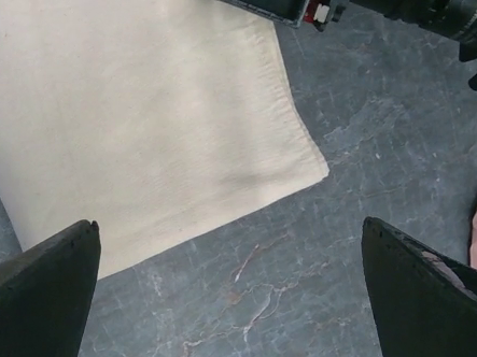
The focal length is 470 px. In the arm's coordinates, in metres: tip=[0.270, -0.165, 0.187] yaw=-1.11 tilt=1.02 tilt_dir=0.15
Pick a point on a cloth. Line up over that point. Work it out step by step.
Cloth: at (121, 77)
Going straight down, the gripper lands at: (125, 218)
Offset right in the image ≈ -0.005 m
Offset up in the image ≈ 0.083 m
Image right, in the arm's axes = (cos(yaw), sin(yaw)) = (cos(-1.11), sin(-1.11)) = (0.445, -0.896)
Image up, in the arm's axes = (-sin(yaw), cos(yaw)) = (0.896, 0.445)
Move = offset right * image right + offset up * image up = -0.005 * (0.445, -0.896) + 0.083 * (0.896, 0.445) = (0.072, 0.041) m
Goal = tip + move = (0.270, -0.165) + (0.072, 0.041) = (0.342, -0.124) m
Distance to move = sqrt(0.072^2 + 0.041^2) = 0.083 m
Already lined up (within 0.02 m)? 0.083 >= 0.02, so no
